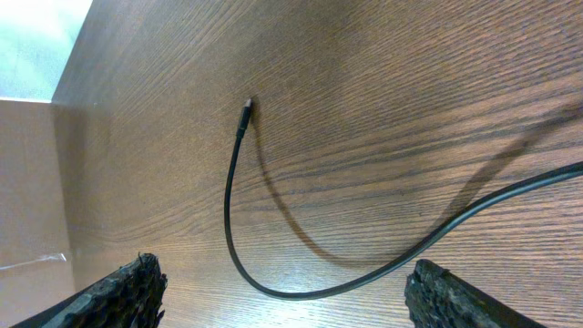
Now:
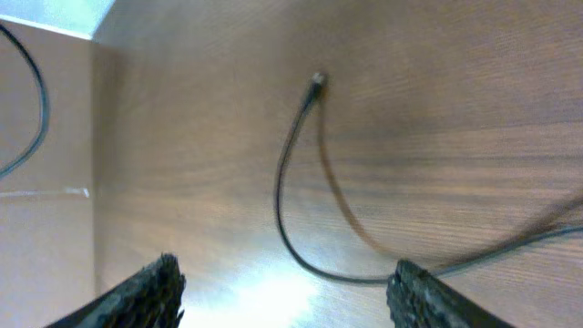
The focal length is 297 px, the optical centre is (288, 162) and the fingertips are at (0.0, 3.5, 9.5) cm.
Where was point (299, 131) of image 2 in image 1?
[241, 156]
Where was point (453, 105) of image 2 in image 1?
[363, 105]
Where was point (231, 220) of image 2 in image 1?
[199, 258]
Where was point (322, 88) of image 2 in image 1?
[253, 111]
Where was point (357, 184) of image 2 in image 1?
[298, 197]
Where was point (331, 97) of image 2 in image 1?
[262, 117]
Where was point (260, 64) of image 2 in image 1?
[199, 98]
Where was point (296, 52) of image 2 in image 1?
[227, 81]
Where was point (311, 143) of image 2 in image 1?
[253, 165]
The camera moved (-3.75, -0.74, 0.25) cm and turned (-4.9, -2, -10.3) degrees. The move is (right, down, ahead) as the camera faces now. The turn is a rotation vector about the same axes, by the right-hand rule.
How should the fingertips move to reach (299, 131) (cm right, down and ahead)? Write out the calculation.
Match in image 1: (241, 156)
Lens distortion: small
With the camera's turn undone = (241, 156) rotated by (4.9, 2, 10.3) degrees = (255, 123)
Shift in x = 255 - 299 = -44 px
Pixels from centre = 255 - 288 = -33 px
Depth = (focal length · move right - pixels from centre · move ahead) / shift = (297 · (-3.75) - (-33) · 0.25) / (-44) = (-1113.75 - (-8.25)) / (-44) = -1105.5 / (-44) = 25.1 cm
Right of the camera = (x - centre x) · depth / focal length = (299 - 288) · 25.1 / 297 = 0.9 cm
Down from the camera = (y - centre y) · depth / focal length = (131 - 162) · 25.1 / 297 = -2.6 cm
Offset = (right, down, depth) - fingertips = (0.9, -2.6, 25.1) - (0.0, 3.5, 9.5) = (0.9, -6.1, 15.6) cm
Would the fingertips close on that exact spot? no
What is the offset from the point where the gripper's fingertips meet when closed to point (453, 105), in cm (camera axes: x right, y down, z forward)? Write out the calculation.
Match in image 1: (363, 105)
Lens distortion: small
With the camera's turn undone = (363, 105) rotated by (4.9, 2, 10.3) degrees = (387, 93)
Shift in x = 387 - 453 = -66 px
Pixels from centre = 387 - 288 = 99 px
Depth = (focal length · move right - pixels from centre · move ahead) / shift = (297 · (-3.75) - 99 · 0.25) / (-66) = (-1113.75 - 24.75) / (-66) = -1138.5 / (-66) = 17.2 cm
Right of the camera ≈ 9.7 cm
Down from the camera ≈ -3.4 cm
Offset = (right, down, depth) - fingertips = (9.7, -3.4, 17.2) - (0.0, 3.5, 9.5) = (9.7, -6.9, 7.7) cm
Would the fingertips close on that exact spot? no
